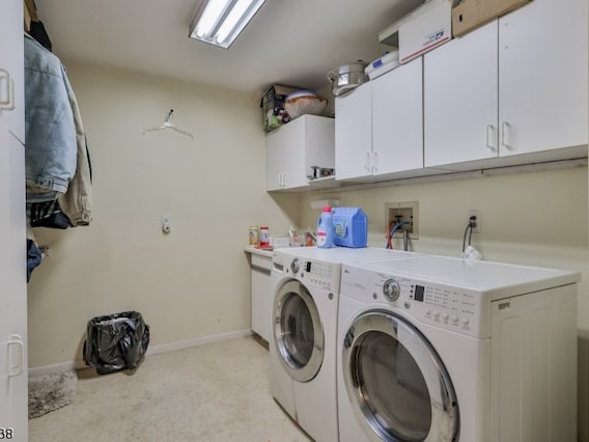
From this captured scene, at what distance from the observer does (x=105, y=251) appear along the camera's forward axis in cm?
249

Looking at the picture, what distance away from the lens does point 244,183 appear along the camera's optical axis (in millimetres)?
3043

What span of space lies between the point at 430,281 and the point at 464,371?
0.28 m

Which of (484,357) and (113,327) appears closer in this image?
(484,357)

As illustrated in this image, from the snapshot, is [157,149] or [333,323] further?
[157,149]

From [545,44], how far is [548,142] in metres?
0.37

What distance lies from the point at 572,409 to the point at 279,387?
137 centimetres

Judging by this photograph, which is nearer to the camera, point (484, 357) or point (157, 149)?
point (484, 357)

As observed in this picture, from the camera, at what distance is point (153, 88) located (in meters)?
2.64

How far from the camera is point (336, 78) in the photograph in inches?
83.0

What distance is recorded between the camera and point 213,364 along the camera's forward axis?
8.13ft

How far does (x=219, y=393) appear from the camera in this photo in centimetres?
208

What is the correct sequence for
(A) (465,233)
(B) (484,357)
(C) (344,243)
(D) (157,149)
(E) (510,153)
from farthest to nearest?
(D) (157,149)
(C) (344,243)
(A) (465,233)
(E) (510,153)
(B) (484,357)

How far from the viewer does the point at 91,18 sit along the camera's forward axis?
188cm

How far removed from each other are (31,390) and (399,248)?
2.64 meters

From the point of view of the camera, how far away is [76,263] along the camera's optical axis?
7.85 feet

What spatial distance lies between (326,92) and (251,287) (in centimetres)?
198

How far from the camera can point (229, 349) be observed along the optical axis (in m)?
2.76

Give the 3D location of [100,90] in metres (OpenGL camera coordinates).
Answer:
(-1.54, 1.03, -2.44)

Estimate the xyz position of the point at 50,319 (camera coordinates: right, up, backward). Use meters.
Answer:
(-1.83, -0.73, -2.31)

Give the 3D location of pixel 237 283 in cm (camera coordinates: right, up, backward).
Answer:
(-55, -61, -302)

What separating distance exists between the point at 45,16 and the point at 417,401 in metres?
2.79

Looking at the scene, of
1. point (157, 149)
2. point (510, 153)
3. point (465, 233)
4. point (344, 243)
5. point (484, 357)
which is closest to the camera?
point (484, 357)
